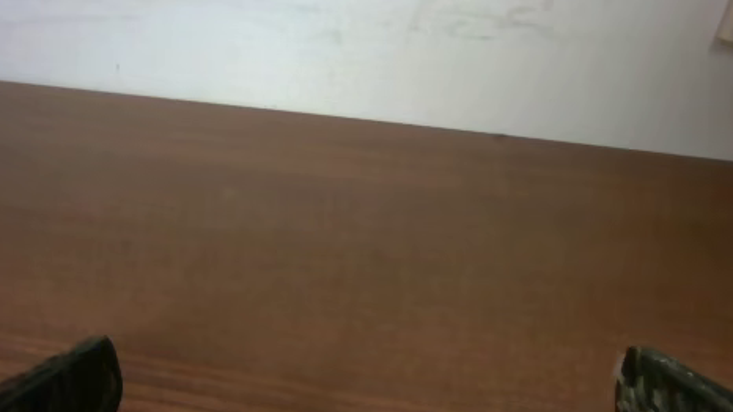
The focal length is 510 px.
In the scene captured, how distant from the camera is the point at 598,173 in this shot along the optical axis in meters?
0.562

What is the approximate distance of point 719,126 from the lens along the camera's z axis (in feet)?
1.975

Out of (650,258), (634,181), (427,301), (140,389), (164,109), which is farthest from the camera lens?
(164,109)

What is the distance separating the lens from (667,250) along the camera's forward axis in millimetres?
444

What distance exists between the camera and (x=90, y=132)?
543mm

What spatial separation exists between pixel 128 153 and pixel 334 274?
0.272 metres

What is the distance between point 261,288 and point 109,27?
42.7 centimetres

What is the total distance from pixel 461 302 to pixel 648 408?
28.5 cm

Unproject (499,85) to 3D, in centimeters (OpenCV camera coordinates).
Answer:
(15.8, -14.3, 59.8)

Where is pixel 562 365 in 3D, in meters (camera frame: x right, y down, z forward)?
(0.124, 0.101, 0.325)

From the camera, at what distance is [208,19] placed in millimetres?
584

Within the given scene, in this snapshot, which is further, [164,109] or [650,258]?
[164,109]

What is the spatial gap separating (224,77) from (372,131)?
0.194 metres

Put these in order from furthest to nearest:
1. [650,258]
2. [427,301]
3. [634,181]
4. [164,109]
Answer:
[164,109] → [634,181] → [650,258] → [427,301]

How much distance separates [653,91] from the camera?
586 millimetres

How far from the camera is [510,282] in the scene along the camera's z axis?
0.391 m

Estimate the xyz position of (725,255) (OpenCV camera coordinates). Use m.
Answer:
(0.319, 0.044, 0.447)

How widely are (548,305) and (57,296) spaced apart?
0.337 m

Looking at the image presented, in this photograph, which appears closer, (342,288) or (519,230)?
(342,288)

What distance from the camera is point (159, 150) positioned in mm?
525

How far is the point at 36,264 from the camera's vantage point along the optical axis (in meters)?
0.364

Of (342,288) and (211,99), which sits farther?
(211,99)

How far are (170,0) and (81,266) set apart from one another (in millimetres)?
348
